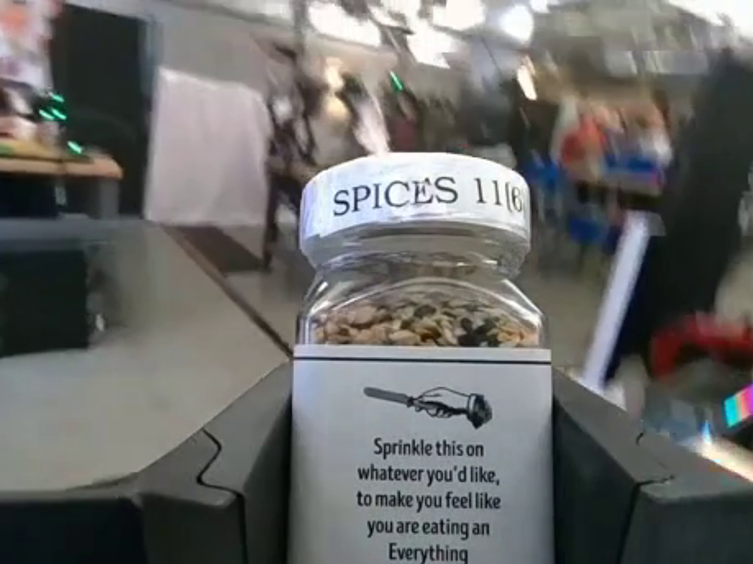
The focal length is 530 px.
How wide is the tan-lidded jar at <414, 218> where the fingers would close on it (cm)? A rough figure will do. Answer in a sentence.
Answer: The physical width of the tan-lidded jar at <414, 218> comes out to 4 cm.
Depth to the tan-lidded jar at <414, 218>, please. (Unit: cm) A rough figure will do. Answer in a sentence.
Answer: The distance between the lens and the tan-lidded jar at <414, 218> is 8 cm.
